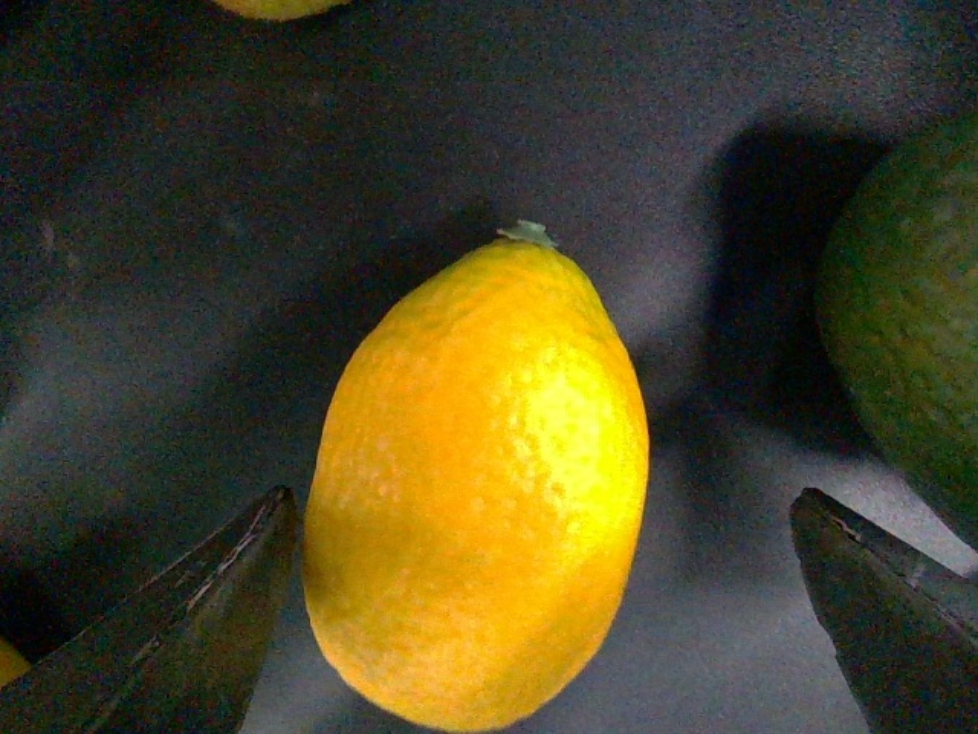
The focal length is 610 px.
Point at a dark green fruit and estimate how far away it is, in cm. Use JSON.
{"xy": [908, 337], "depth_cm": 8.3}
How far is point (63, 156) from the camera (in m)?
0.137
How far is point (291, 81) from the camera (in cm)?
12.7
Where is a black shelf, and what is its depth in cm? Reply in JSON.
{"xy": [167, 214], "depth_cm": 13.6}
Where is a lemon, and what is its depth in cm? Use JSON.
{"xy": [477, 488], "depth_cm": 8.0}
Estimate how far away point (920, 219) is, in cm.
8.0
